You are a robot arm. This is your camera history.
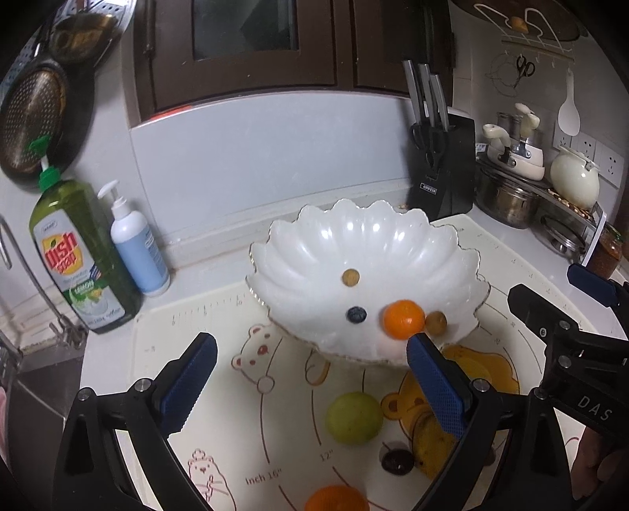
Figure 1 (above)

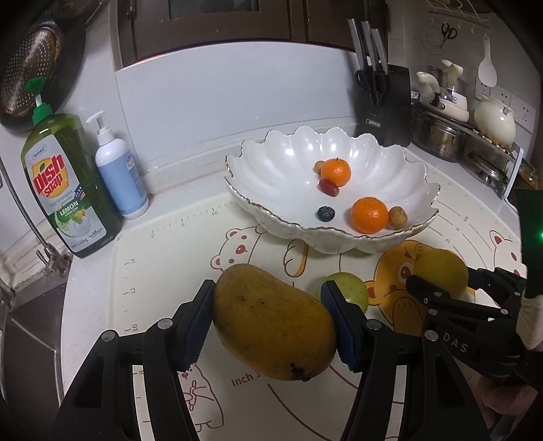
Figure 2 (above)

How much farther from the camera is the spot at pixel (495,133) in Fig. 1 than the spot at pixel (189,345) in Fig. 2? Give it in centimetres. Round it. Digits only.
24
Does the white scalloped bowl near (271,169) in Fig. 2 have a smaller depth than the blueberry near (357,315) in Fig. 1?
nope
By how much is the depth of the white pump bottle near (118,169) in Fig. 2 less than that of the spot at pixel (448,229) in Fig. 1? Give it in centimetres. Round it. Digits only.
7
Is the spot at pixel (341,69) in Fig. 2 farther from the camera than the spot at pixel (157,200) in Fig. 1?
yep
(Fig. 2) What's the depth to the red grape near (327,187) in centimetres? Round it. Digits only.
29
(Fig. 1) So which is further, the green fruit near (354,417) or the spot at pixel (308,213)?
spot at pixel (308,213)
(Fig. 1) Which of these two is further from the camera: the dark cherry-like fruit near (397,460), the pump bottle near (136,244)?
pump bottle
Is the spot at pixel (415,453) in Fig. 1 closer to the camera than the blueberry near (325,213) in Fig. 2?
yep
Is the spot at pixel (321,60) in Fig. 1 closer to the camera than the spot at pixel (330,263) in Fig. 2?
nope
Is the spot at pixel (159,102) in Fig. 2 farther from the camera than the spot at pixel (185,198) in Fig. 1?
nope
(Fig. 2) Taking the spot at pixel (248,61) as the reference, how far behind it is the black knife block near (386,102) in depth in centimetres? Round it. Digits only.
6
